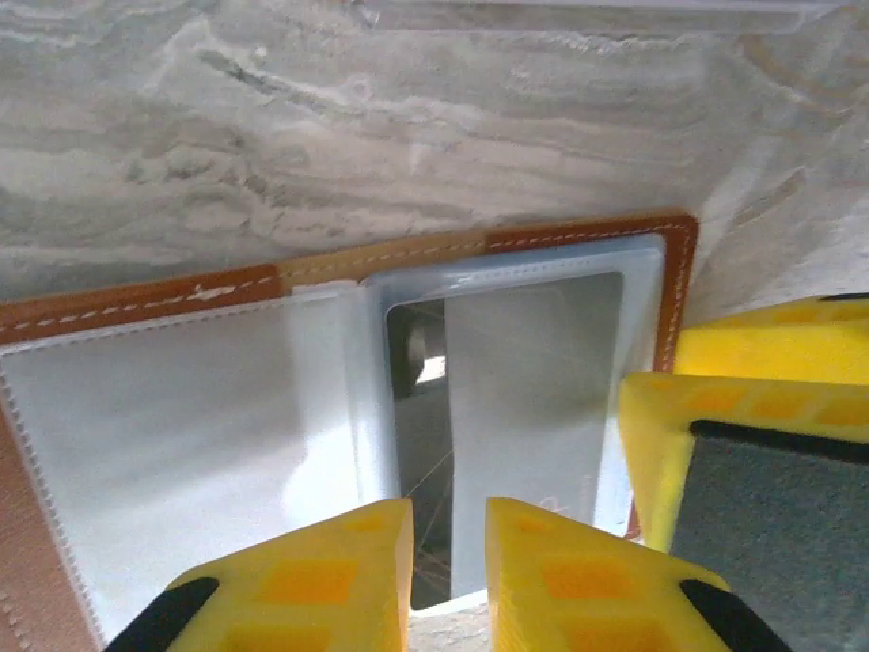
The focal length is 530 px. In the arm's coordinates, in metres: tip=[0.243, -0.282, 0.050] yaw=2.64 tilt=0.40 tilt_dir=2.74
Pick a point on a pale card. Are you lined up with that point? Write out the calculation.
Pale card: pixel (537, 394)
Spot straight below the gripper: (403, 447)
Offset right in the image ≈ 0.032 m
Offset up in the image ≈ 0.006 m
Image right, in the arm's axes = (cos(yaw), sin(yaw)) = (cos(2.64), sin(2.64)) = (-0.877, 0.481)
Image up, in the arm's axes = (-sin(yaw), cos(yaw)) = (-0.481, -0.877)
Move = offset right × image right + offset up × image up = 0.032 × (-0.877, 0.481) + 0.006 × (-0.481, -0.877) = (-0.031, 0.010) m
Goal = tip + move = (0.243, -0.282) + (-0.031, 0.010) = (0.212, -0.272) m
Length of the move = √((-0.031)² + 0.010²) = 0.033 m
Lined up (within 0.02 m)? 0.033 ≥ 0.02, so no
